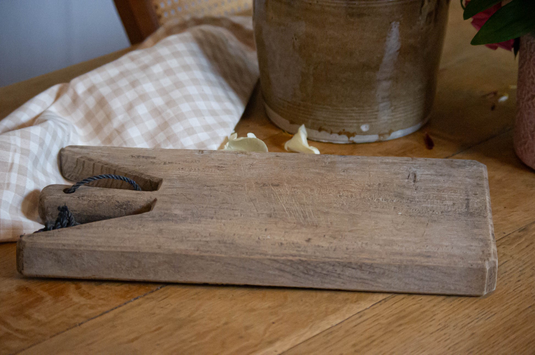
Q1. In this picture, how far from the camera is the wooden cutting board seen at (270,220)?
A1. The depth is 19.1 inches.

Q2. What distance is the board handle from the camera at?
A2. Estimated at 20.0 inches.

Q3. Order the surface at (373,292) and the pot base by distance to the camera: which is closest?
A3. I'd say the surface at (373,292).

Q4. The dried petal fragment seen at (245,144) and the surface at (453,176): which is further from the camera?
A4. I'd go with the dried petal fragment seen at (245,144).

Q5. in the picture how much farther away the surface at (183,68) is than the surface at (374,221)
A5. My estimate is 6.9 inches.

Q6. I'd like to know the distance between the wooden cutting board seen at (270,220) and the board handle seen at (93,203).
A6. 5.3 inches

Q7. Next, the distance between the pot base seen at (339,137) and the dried petal fragment seen at (245,144).
A7. Best guess: 3.4 inches.

